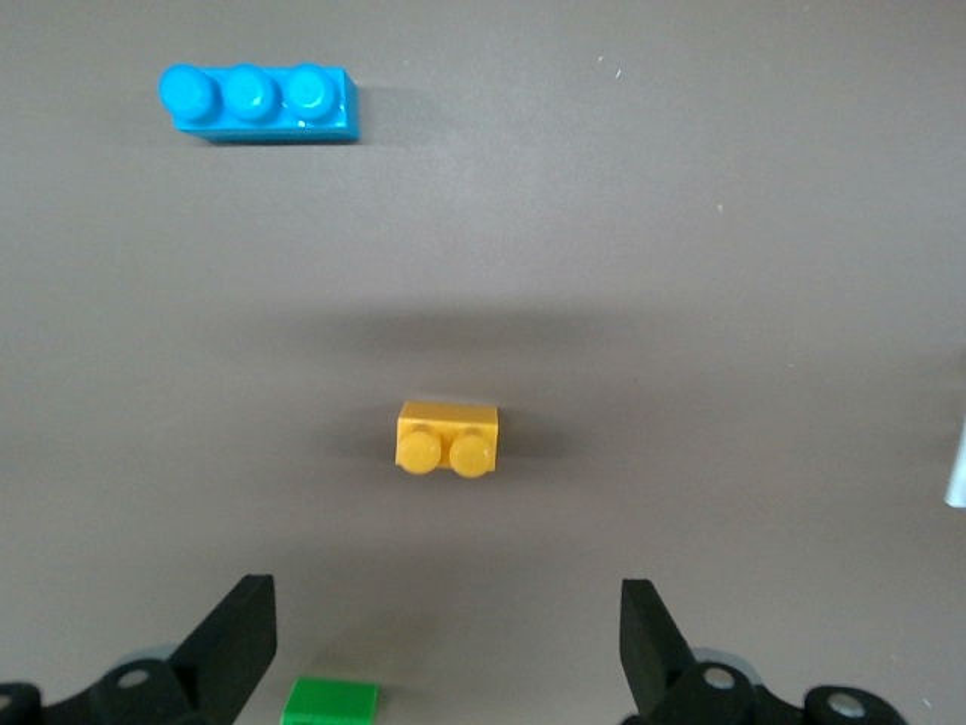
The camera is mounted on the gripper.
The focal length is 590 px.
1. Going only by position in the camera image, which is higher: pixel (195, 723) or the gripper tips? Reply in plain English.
In the camera image, the gripper tips appear higher than pixel (195, 723).
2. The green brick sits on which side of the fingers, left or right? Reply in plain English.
Pretty sure it's left.
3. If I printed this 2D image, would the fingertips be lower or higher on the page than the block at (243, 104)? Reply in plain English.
In the 2D image, the fingertips appear lower than the block at (243, 104).
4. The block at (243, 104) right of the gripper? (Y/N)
N
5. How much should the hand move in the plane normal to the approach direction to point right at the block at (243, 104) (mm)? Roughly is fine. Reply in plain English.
Shift 119 mm left and 188 mm up.
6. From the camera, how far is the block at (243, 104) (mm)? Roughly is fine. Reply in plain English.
It's roughly 307 mm from the lens.
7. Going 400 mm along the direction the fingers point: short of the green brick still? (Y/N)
N
